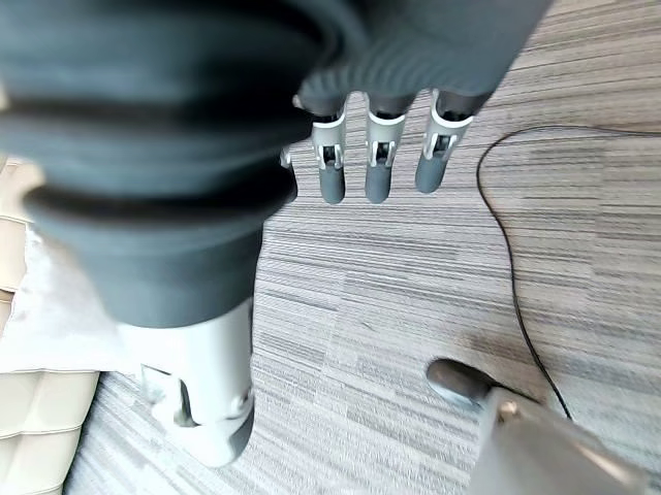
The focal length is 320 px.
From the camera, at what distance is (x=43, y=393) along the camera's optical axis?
39.26 inches

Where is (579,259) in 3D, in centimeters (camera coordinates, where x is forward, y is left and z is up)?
(54.3, -43.9, 0.5)

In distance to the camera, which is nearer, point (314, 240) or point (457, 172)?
point (457, 172)

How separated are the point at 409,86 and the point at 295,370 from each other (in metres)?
0.76

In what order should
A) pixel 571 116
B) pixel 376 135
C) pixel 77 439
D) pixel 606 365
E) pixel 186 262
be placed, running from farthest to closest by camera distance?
pixel 77 439 → pixel 571 116 → pixel 606 365 → pixel 376 135 → pixel 186 262

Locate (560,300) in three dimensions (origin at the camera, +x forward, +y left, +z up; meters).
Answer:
(0.542, -0.406, -0.063)

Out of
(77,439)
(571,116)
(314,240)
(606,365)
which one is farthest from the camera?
(77,439)

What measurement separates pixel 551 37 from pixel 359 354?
75.3 centimetres

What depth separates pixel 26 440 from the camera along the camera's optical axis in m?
0.97

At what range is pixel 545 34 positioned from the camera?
66.3cm

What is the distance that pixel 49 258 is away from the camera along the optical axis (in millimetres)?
905

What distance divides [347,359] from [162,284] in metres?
0.69

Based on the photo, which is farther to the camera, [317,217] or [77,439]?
[77,439]

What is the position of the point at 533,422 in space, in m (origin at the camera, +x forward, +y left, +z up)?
(0.360, -0.240, -0.176)

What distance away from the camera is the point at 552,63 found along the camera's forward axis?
643 mm

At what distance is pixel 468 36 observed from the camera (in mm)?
63

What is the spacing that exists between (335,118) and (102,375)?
139.1cm

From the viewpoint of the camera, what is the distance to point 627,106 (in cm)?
55.7

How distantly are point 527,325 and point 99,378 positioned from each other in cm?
133.0

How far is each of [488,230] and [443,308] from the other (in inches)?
6.80

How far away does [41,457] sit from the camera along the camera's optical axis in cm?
101.0

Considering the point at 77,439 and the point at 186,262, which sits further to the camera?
the point at 77,439

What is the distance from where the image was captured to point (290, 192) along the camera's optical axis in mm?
79
